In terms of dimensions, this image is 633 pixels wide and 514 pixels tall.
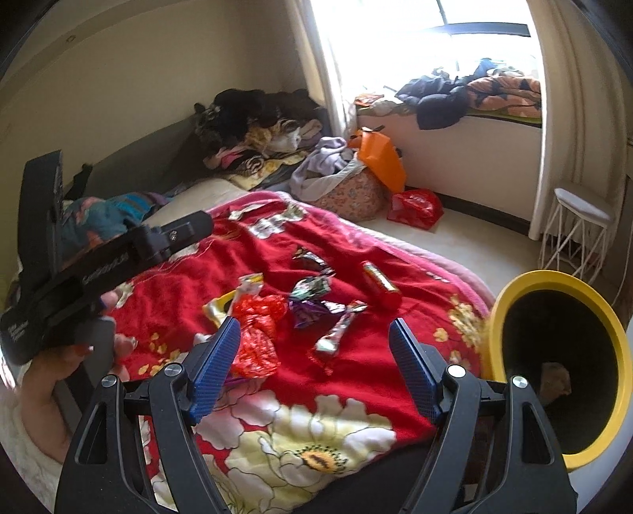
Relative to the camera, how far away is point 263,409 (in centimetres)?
20.6

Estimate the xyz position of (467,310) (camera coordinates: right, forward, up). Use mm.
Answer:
(200, 269, -67)

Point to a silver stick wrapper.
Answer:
(340, 328)

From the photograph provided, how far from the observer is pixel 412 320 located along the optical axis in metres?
0.272

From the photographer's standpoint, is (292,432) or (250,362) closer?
(292,432)

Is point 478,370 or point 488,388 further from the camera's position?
point 478,370

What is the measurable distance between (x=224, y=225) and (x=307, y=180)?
95.1 cm

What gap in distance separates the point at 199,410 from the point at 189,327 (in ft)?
0.967

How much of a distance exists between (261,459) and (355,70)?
7.330 feet

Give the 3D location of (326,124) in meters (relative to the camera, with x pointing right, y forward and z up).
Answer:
(0.088, 1.690, 1.055)

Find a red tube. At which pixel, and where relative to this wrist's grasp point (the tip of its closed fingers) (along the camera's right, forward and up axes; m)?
(379, 285), offset (0.081, 0.173, 0.004)

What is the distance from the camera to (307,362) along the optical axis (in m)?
0.255

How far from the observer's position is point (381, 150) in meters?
1.346

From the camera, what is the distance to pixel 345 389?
8.52 inches

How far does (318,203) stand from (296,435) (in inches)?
56.56

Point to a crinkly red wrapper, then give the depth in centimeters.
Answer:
(257, 328), 27.7 centimeters

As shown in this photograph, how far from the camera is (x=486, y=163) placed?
1057 millimetres

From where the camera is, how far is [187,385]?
0.068 m

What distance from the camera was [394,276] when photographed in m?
0.346

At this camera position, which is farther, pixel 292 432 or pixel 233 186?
pixel 233 186
